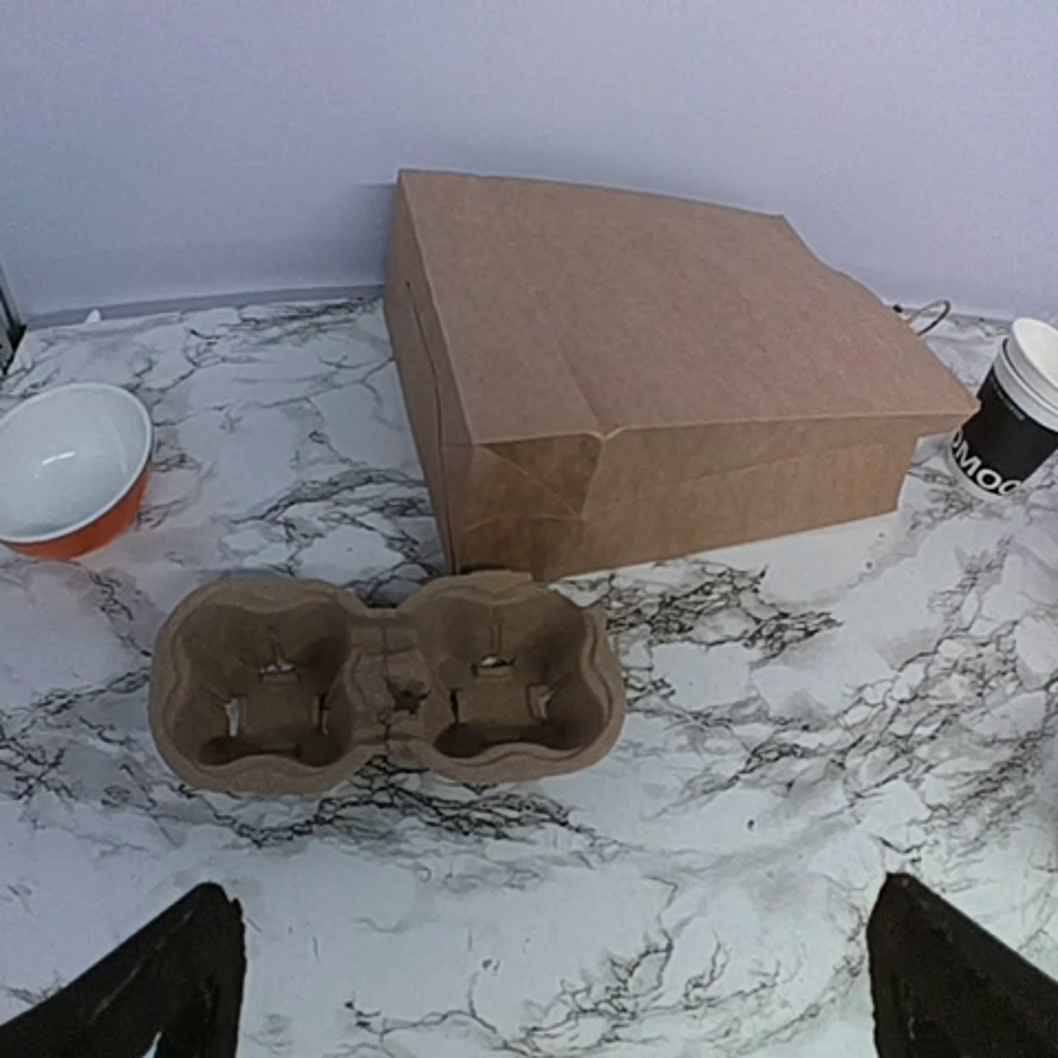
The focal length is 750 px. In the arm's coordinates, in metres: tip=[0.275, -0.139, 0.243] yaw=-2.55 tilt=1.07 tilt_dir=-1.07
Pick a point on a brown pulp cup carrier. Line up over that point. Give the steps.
Brown pulp cup carrier: at (486, 682)
Going straight down, the gripper lands at: (469, 988)
Offset right in the picture ≈ 0.004 m
Offset up in the picture ≈ 0.151 m
Picture right, in the arm's axes = (cos(yaw), sin(yaw)) = (cos(-2.55), sin(-2.55)) = (-0.830, -0.558)
Picture up, in the arm's axes = (-sin(yaw), cos(yaw)) = (0.558, -0.830)
Move = offset right × picture right + offset up × picture up = 0.004 × (-0.830, -0.558) + 0.151 × (0.558, -0.830) = (0.081, -0.128) m
Goal = tip + move = (0.275, -0.139) + (0.081, -0.128) = (0.356, -0.267) m
Length of the move = √(0.081² + (-0.128)²) = 0.151 m
Lined up before the move (within 0.02 m)? 0.151 ≥ 0.02, so no
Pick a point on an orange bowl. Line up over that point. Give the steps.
Orange bowl: at (56, 474)
Going straight down, the gripper lands at: (469, 988)
Offset right in the picture ≈ -0.263 m
Offset up in the picture ≈ 0.248 m
Picture right, in the arm's axes = (cos(yaw), sin(yaw)) = (cos(-2.55), sin(-2.55)) = (-0.830, -0.558)
Picture up, in the arm's axes = (-sin(yaw), cos(yaw)) = (0.558, -0.830)
Move = offset right × picture right + offset up × picture up = -0.263 × (-0.830, -0.558) + 0.248 × (0.558, -0.830) = (0.357, -0.059) m
Goal = tip + move = (0.275, -0.139) + (0.357, -0.059) = (0.632, -0.198) m
Length of the move = √(0.357² + (-0.059)²) = 0.362 m
Lined up before the move (within 0.02 m)? 0.362 ≥ 0.02, so no
